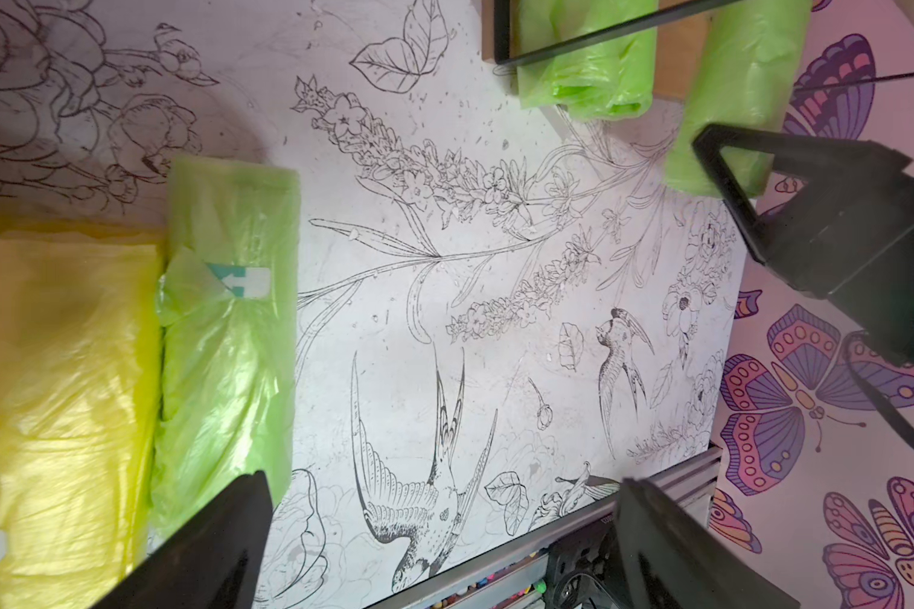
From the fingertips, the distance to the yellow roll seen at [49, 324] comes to 0.120 m.
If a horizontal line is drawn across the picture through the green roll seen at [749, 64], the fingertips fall below it.
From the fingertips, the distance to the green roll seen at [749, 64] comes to 0.272 m.
